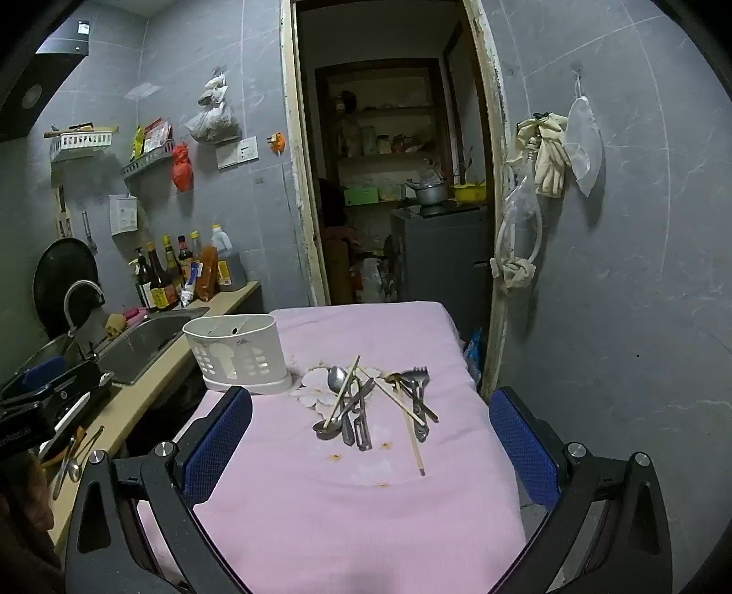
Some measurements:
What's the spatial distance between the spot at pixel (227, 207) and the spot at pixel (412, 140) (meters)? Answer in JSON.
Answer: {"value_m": 1.607}
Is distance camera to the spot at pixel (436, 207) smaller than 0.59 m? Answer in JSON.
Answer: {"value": false}
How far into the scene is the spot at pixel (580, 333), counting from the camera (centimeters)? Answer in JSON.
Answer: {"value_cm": 64.8}
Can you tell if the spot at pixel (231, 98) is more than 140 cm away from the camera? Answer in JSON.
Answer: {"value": false}
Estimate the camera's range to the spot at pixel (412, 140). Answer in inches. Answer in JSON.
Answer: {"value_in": 74.3}
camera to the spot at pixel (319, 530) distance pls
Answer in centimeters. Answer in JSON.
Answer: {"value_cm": 22.9}
